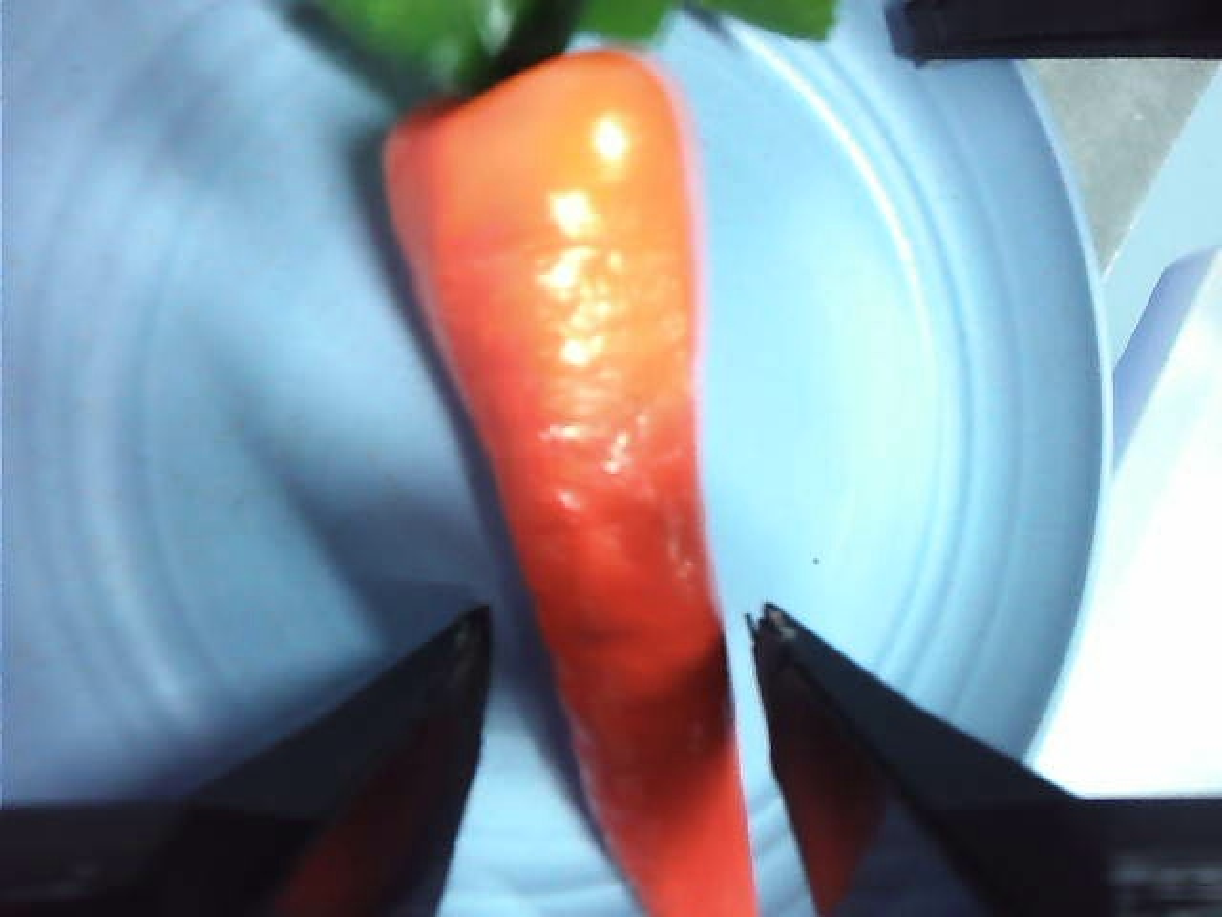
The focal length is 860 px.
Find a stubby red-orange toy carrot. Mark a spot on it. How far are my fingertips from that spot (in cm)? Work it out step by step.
Where the fingertips would meet: pixel (624, 634), depth ≈ 13.3 cm
Stubby red-orange toy carrot: pixel (590, 478), depth ≈ 12.4 cm
Forward = object depth − fingertip depth = 12.4 − 13.3 = -0.9 cm
Right of the fingertips ≈ -0.5 cm
Down from the fingertips ≈ -2.4 cm
Total distance = √(forward² + right² + down²) = √((-0.9)² + (-0.5)² + (-2.4)²) = 2.6 cm
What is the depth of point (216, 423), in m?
0.139
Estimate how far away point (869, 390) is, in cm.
18.9
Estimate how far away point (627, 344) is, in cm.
12.2
